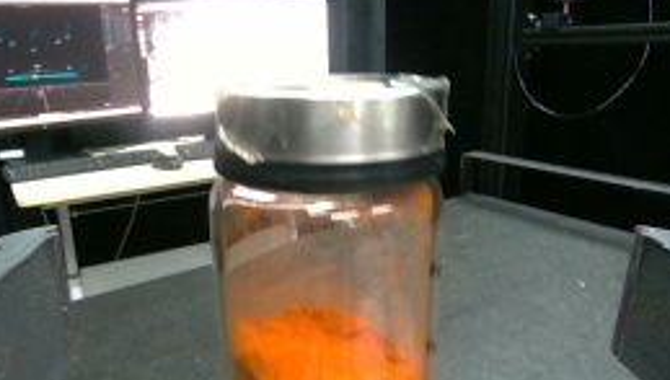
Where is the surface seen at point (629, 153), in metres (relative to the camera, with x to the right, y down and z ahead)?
(0.643, -0.078, 1.297)

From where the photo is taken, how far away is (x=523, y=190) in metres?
1.530

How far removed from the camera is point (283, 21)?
78.38 inches

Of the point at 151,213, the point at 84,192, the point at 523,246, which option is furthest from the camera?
the point at 151,213

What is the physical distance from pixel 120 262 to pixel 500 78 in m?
1.355

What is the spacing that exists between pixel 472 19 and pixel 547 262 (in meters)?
1.248

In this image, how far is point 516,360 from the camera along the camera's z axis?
21.0 centimetres

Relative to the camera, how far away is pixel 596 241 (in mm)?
330

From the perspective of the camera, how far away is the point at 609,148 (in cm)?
133.6

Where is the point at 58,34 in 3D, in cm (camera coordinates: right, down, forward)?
(-83.0, -46.7, 162.6)

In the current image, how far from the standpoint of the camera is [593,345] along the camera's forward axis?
0.222 meters

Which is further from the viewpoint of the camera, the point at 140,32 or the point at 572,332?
the point at 140,32

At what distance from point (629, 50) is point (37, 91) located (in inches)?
61.32

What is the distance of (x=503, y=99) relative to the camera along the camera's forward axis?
1458 millimetres

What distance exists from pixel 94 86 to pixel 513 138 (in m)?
1.247

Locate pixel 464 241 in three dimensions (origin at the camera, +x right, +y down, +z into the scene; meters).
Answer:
(0.074, 0.030, 0.333)

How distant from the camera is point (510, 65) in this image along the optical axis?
143.7 centimetres

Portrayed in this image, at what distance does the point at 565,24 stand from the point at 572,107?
0.196m

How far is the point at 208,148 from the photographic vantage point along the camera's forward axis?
5.773 ft

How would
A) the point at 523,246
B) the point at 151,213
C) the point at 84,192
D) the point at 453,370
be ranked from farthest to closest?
1. the point at 151,213
2. the point at 84,192
3. the point at 523,246
4. the point at 453,370

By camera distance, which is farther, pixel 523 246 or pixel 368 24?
pixel 368 24

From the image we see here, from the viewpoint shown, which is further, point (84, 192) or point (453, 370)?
point (84, 192)

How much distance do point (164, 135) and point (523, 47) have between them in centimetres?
121.0
